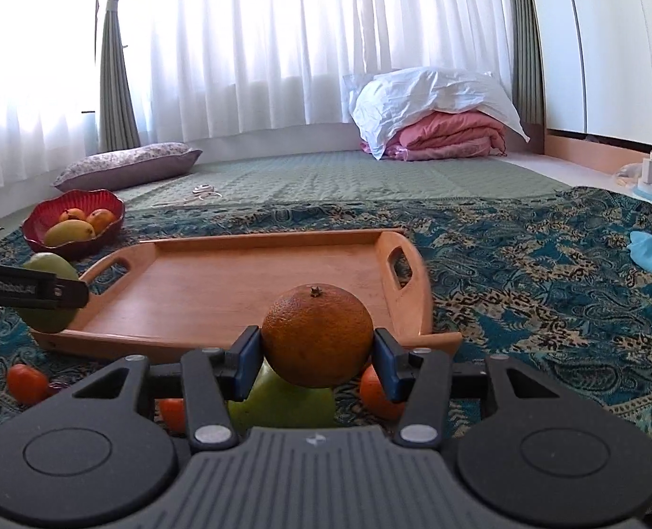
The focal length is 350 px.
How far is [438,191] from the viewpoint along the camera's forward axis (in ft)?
2.680

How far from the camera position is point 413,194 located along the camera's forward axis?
0.802 metres

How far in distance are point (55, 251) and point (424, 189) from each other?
2.687ft

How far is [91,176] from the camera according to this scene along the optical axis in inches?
47.73

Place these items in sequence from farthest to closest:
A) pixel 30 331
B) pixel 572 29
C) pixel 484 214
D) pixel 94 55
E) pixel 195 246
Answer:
pixel 94 55
pixel 572 29
pixel 484 214
pixel 195 246
pixel 30 331

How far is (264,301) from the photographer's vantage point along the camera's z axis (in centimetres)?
34.4

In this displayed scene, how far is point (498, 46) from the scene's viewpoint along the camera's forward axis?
1.465 meters

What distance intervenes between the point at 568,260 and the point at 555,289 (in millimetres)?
81

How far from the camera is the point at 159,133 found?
1.728 metres

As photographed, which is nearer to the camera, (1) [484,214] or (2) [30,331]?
(2) [30,331]

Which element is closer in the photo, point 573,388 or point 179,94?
point 573,388

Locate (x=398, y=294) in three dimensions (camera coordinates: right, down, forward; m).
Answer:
(0.066, 0.027, 0.318)

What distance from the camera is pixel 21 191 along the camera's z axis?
1069 millimetres

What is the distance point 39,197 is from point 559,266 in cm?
179.0

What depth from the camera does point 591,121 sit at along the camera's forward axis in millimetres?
1029

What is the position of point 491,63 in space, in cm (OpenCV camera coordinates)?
(89.6, -105.7, 151.5)

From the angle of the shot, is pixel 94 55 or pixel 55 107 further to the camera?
pixel 94 55

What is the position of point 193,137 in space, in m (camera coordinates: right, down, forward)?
(-0.716, -0.686, 1.733)

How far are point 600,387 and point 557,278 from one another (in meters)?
0.189

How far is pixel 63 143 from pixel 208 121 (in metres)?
0.792

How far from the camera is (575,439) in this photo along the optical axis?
4.8cm

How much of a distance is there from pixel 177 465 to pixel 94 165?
1.597 meters

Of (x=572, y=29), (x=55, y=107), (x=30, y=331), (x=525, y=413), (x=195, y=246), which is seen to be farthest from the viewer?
(x=55, y=107)
